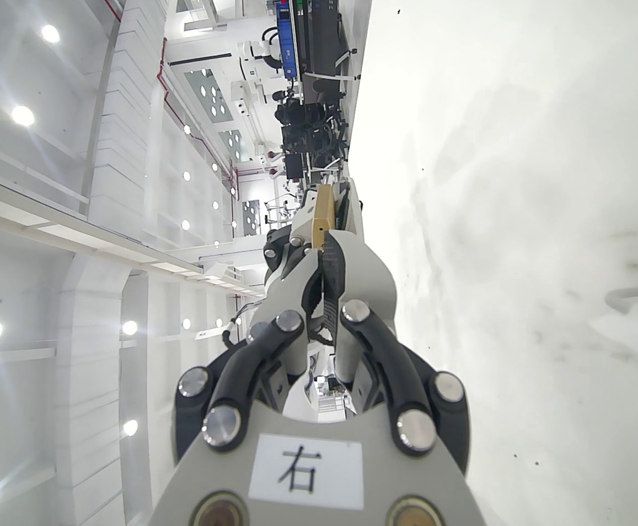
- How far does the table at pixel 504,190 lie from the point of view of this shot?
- Approximately 16.7 centimeters.
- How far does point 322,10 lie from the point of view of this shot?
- Approximately 221.8 centimeters.
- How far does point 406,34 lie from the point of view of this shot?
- Approximately 24.5 centimeters.
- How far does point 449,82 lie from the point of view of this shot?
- Approximately 19.7 centimeters.
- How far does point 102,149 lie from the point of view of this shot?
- Approximately 366.6 centimeters.
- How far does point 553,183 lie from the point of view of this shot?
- Approximately 13.1 centimeters.
